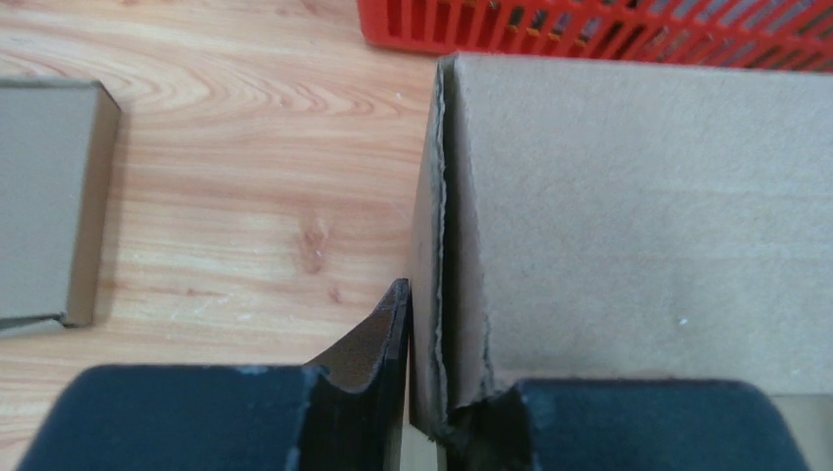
From the fingertips, how far forward (along the gripper axis) is the cardboard @ [59, 112]? No need to be exact. Don't use digits. Eleven centimetres.
How far sideways must you move the gripper to be aligned with the cardboard @ [59, 112]? No need to be exact. Don't use digits. Left nineteen centimetres.
